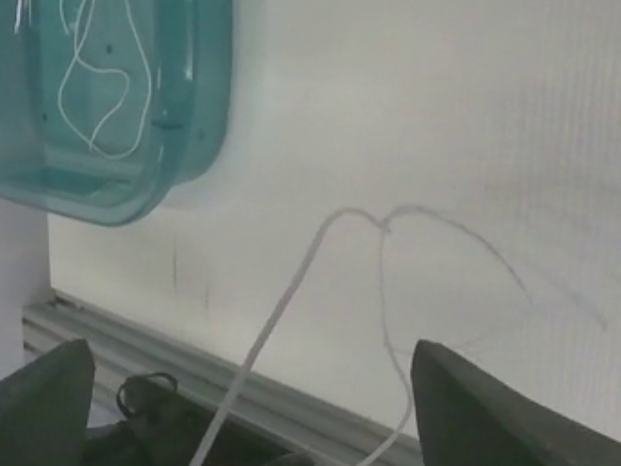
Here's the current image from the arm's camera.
Q1. Distance from camera to point column 589, row 142: does it exceed 17 centimetres? Write 1 for yes and 0 for no.
A1. 1

Q2. Would you say point column 80, row 8 sits under 90 centimetres away from the camera? Write 1 for yes and 0 for no.
A2. 1

Q3. Of point column 124, row 430 and point column 29, row 169, which lies nearer to the camera?
A3. point column 124, row 430

Q4. Distance of point column 147, row 446 from the lens? Roughly is fine. Don't use digits.
A4. fifty-one centimetres

Q5. What's the additional depth of point column 15, row 107 compared with point column 280, row 214? Roughly is fine. Don't use digits.
A5. twenty centimetres

